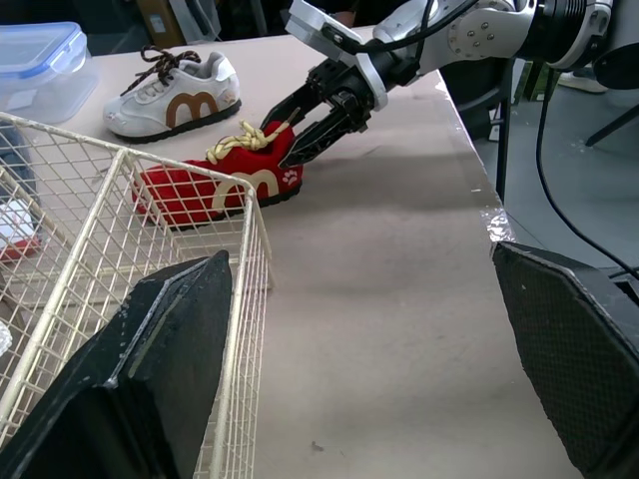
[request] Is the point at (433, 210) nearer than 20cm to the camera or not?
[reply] No
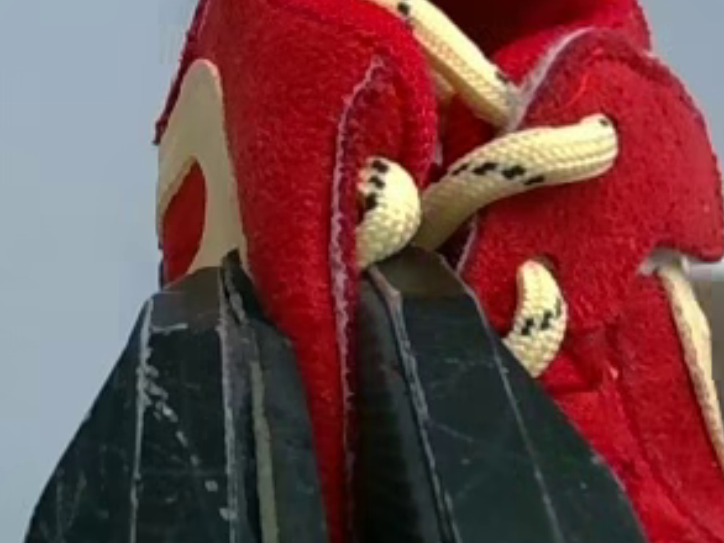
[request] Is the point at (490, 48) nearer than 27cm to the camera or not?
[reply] Yes
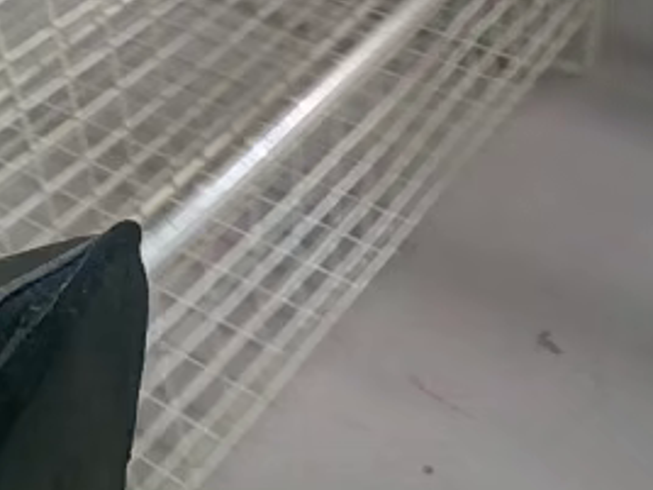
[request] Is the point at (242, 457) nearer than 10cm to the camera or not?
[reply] No
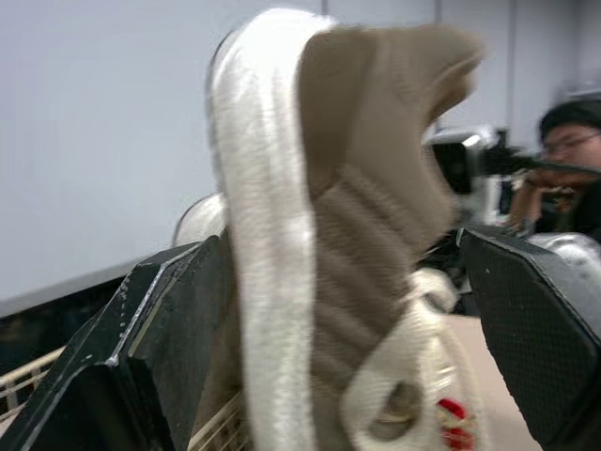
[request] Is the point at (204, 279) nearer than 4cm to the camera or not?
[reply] No
